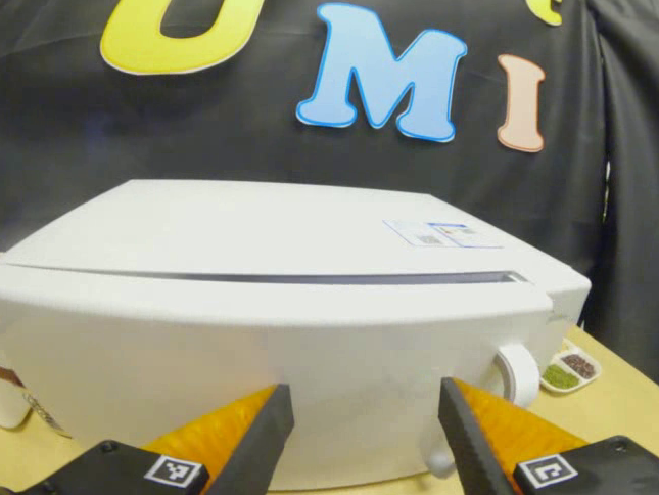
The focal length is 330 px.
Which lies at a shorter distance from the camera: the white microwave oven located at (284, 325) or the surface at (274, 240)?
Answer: The white microwave oven located at (284, 325)
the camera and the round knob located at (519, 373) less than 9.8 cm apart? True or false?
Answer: False
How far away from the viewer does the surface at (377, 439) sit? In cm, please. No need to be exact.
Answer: Approx. 20 cm
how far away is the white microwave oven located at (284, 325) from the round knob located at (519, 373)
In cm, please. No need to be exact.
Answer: Approx. 14 cm
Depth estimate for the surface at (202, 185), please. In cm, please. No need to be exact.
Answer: Approx. 37 cm
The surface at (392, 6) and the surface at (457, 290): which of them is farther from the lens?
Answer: The surface at (392, 6)
